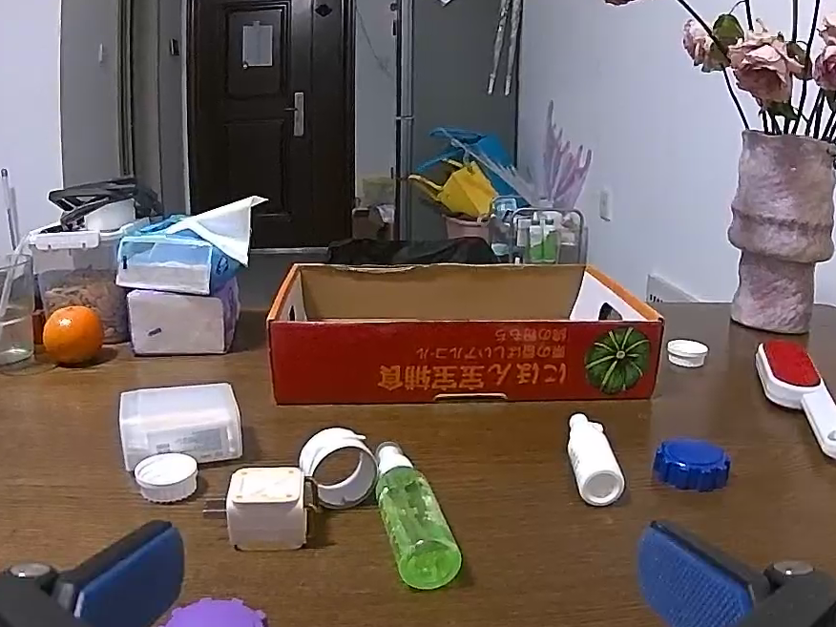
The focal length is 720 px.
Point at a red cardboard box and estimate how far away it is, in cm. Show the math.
Location: (349, 332)
Opposite edges: (268, 334), (661, 334)
Size in pixels = 661 - 268 = 393 px
Real size ≈ 32.5 cm
Depth = focal length · real size / size in pixels = 720 · 32.5 / 393 = 59.5 cm
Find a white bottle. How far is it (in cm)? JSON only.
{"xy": [598, 479], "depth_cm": 42.9}
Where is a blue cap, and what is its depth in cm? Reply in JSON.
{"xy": [683, 462], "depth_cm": 45.4}
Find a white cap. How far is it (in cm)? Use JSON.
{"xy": [169, 474], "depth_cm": 43.6}
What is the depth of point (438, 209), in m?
3.19
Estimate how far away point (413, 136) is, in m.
3.20
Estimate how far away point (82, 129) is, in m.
2.85
